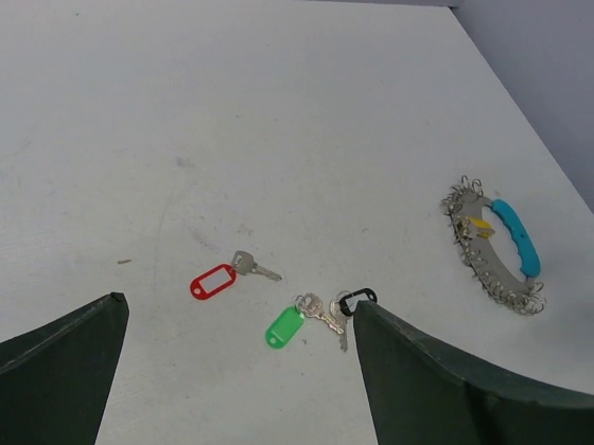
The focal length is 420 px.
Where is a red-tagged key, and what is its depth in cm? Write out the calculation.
Location: (220, 278)
Endpoints: (191, 294), (234, 270)
Apparent span = sqrt((234 - 191)^2 + (294 - 270)^2) = 49 px
Real span ≈ 4.8 cm
Distance from the camera = focal length * real span / apparent span = 420 * 4.8 / 49 = 41.1 cm
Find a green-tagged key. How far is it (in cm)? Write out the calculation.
Location: (286, 325)
Endpoints: (269, 345), (298, 310)
Apparent span = sqrt((298 - 269)^2 + (345 - 310)^2) = 45 px
Real span ≈ 4.6 cm
Distance from the camera = focal length * real span / apparent span = 420 * 4.6 / 45 = 42.9 cm
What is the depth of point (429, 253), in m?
0.503
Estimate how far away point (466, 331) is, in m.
0.474
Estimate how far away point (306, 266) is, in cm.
43.9
